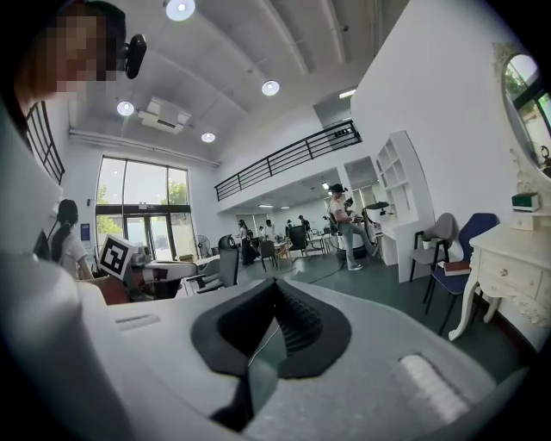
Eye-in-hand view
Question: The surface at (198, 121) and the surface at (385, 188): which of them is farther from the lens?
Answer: surface at (198, 121)

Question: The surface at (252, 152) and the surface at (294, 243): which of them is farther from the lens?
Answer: surface at (252, 152)

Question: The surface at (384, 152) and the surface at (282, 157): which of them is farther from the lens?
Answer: surface at (282, 157)

